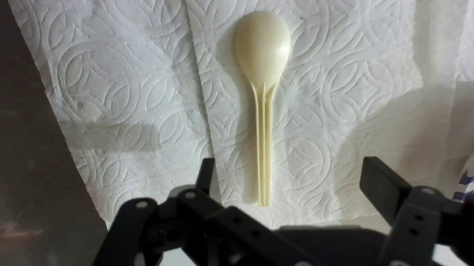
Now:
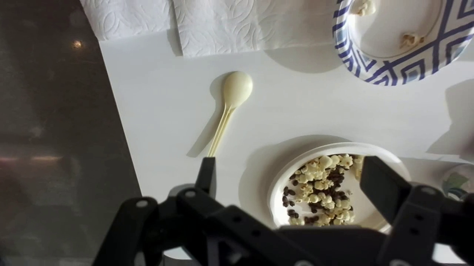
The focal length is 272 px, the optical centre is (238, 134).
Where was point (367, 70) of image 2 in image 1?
out of view
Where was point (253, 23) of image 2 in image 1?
[327, 193]
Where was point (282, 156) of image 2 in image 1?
out of view
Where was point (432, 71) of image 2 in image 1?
out of view
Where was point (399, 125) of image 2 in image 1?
out of view
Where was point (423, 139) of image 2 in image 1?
out of view
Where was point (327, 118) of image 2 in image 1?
out of view
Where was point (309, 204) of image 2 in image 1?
out of view
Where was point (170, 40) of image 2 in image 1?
hidden
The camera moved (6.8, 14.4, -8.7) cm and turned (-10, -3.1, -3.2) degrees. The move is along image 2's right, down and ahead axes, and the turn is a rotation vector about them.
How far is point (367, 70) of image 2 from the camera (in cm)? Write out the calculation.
In image 1: out of view, so can't triangulate
Estimated depth ≈ 31.3 cm
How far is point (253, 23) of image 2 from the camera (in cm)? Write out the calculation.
In image 1: (327, 193)
Lens distortion: small
Corrected for the turn = (327, 193) rotated by (10, 3.1, 3.2) degrees = (339, 151)
Disparity in y = 151 − 23 = 128 px
Pixels from centre = 151 − 134 = 17 px
Depth = (focal length × move down − pixels from centre × move ahead) ÷ disparity = (272 × 14.4 − 17 × (-8.7)) ÷ 128 = (3916.8 − (-147.9)) ÷ 128 = 4064.7 ÷ 128 = 31.8 cm
